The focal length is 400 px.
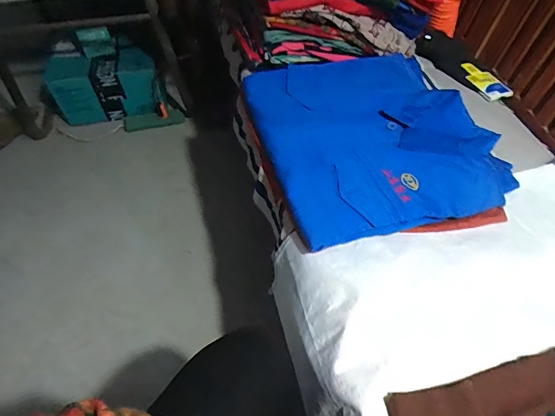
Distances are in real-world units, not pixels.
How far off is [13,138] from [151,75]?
1.304ft

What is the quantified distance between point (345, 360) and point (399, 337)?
69mm

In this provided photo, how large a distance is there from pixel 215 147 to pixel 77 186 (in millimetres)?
439

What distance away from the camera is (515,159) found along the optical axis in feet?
1.995

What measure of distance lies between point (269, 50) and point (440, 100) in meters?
0.311

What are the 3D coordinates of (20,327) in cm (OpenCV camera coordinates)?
(-52.5, 24.6, 86.9)

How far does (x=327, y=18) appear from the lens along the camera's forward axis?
655mm

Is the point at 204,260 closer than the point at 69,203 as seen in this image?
Yes

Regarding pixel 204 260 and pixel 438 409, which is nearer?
pixel 438 409

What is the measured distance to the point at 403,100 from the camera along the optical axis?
26.71 inches

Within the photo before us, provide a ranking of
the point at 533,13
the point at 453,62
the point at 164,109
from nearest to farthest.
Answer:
the point at 533,13
the point at 453,62
the point at 164,109

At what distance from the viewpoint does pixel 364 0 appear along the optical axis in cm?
64.0

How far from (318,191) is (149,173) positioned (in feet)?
2.743

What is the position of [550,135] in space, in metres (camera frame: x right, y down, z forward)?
(0.482, -0.128, 0.666)

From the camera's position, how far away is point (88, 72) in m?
1.144

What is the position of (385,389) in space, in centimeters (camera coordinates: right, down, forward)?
(11.5, 19.2, 41.5)

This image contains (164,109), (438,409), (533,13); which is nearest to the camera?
(438,409)

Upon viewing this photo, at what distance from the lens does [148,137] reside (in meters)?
1.219

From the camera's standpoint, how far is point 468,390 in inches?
15.94

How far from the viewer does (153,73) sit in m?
1.140

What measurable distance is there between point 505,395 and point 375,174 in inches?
12.22

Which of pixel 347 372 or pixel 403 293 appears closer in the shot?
pixel 347 372

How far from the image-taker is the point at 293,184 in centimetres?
55.7
